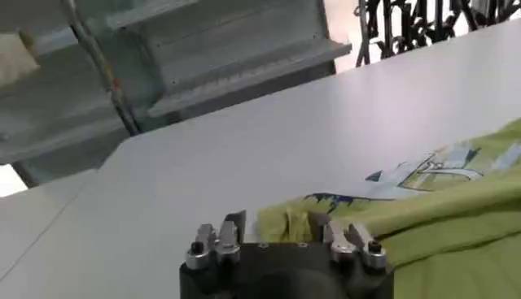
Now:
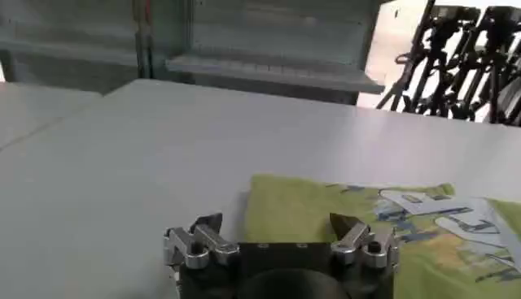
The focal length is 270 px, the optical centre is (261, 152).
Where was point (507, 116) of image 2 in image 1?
[486, 15]
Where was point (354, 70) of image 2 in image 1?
[320, 40]
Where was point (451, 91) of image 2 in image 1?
[418, 18]
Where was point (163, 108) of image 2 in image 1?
[151, 158]
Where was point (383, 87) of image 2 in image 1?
[350, 45]
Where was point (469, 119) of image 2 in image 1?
[449, 36]
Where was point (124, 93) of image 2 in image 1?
[116, 158]
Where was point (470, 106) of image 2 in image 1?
[443, 23]
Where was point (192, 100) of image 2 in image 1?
[174, 139]
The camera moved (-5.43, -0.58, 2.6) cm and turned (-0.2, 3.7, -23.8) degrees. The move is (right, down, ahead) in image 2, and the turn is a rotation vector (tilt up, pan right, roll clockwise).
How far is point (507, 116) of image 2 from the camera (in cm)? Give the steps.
Match in image 1: (486, 15)
Lens distortion: small
Corrected for the turn = (486, 15) rotated by (0.2, -3.7, 23.8) degrees = (492, 115)
Shift in x = 492 − 507 = -15 px
Pixels from centre = 492 − 261 = 231 px
Depth = (focal length × move right − pixels from centre × move ahead) ÷ shift = (270 × (-5.43) − 231 × 2.6) ÷ (-15) = (-1466.1 − 600.6) ÷ (-15) = -2066.7 ÷ (-15) = 137.8 cm
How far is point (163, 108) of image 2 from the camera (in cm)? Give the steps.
Match in image 1: (151, 158)
Lens distortion: small
Corrected for the turn = (151, 158) rotated by (0.2, -3.7, 23.8) degrees = (138, 107)
Shift in x = 138 − 163 = -25 px
Pixels from centre = 138 − 261 = -123 px
Depth = (focal length × move right − pixels from centre × move ahead) ÷ shift = (270 × (-5.43) − (-123) × 2.6) ÷ (-25) = (-1466.1 − (-319.8)) ÷ (-25) = -1146.3 ÷ (-25) = 45.9 cm
